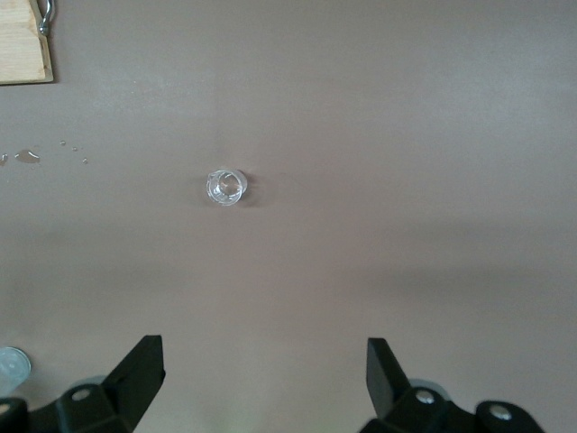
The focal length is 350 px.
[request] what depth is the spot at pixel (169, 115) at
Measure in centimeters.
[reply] ~50.9 cm
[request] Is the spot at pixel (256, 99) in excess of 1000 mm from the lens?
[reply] no
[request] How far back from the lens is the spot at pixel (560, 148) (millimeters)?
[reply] ~496 mm
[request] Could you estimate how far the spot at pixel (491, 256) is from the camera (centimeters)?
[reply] ~53.5 cm
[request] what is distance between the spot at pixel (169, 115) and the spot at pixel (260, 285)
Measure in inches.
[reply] ~11.5 in
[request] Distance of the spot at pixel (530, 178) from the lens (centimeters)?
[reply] ~50.7 cm
